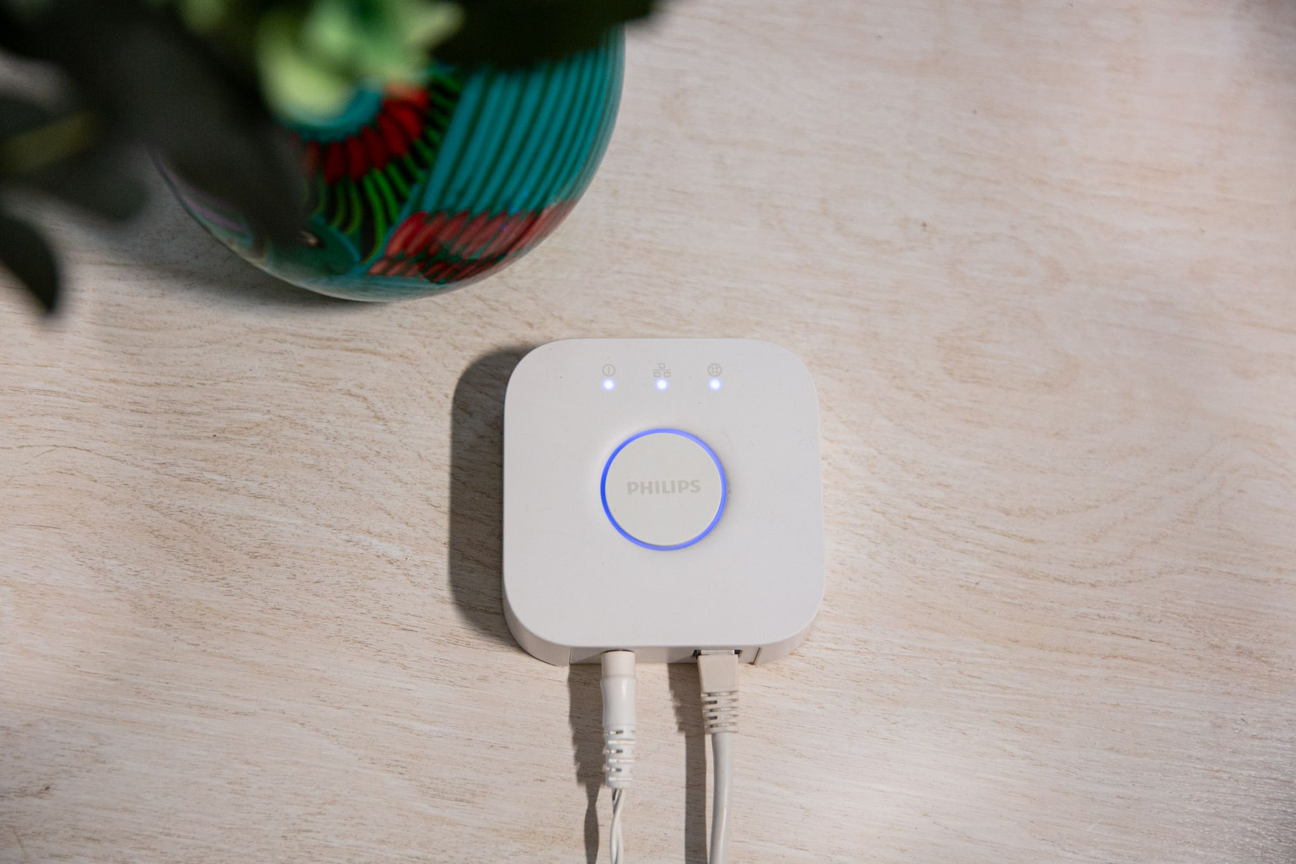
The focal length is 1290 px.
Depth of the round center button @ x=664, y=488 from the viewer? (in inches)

Its depth is about 14.4 in.

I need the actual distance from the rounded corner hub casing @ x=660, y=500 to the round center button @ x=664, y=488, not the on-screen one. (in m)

roughly 0.004 m

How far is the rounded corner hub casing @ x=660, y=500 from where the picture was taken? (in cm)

36.5 cm from the camera.

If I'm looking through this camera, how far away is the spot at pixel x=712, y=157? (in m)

About 0.435 m.

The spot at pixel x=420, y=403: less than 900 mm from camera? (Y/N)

Y

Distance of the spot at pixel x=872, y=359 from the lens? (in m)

Somewhere near 0.409 m.

